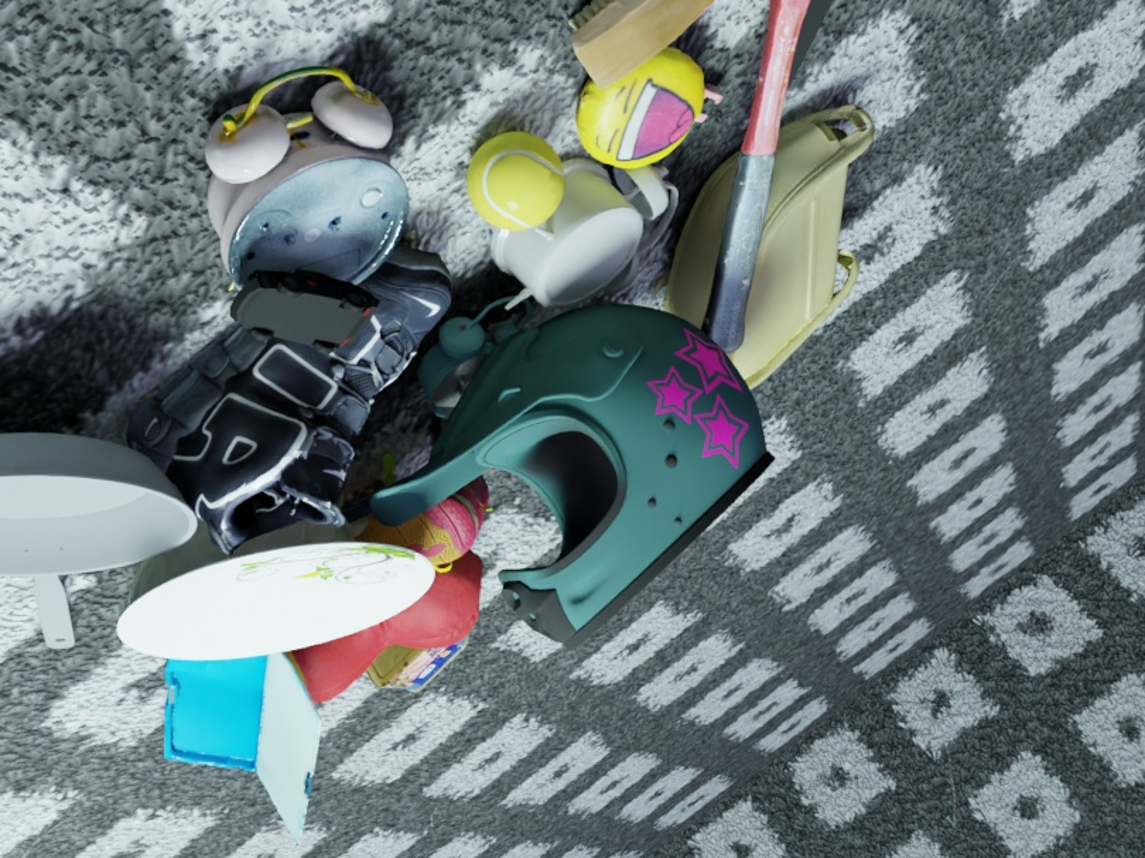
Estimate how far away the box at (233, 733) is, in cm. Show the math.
Edges: (289, 658), (289, 832)
True size ≈ 15.3 cm
Size in the image = 832 - 658 = 174 px
Focal length ≈ 1300 px
Distance = focal length × true size / size in the image = 1300 × 15.3 / 174 = 114.3 cm
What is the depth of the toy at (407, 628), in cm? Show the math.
Edges: (301, 677), (482, 574)
True size ≈ 19.1 cm
Size in the image = √((482 - 301)² + (677 - 574)²) = 208 px
Distance = focal length × true size / size in the image = 1300 × 19.1 / 208 = 119.4 cm
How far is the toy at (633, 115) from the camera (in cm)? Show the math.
Edges: (579, 139), (705, 87)
True size ≈ 9.3 cm
Size in the image = √((705 - 579)² + (139 - 87)²) = 136 px
Distance = focal length × true size / size in the image = 1300 × 9.3 / 136 = 88.9 cm
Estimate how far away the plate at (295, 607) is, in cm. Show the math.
Edges: (115, 633), (433, 569)
True size ≈ 23.7 cm
Size in the image = √((433 - 115)² + (633 - 569)²) = 324 px
Distance = focal length × true size / size in the image = 1300 × 23.7 / 324 = 95.1 cm
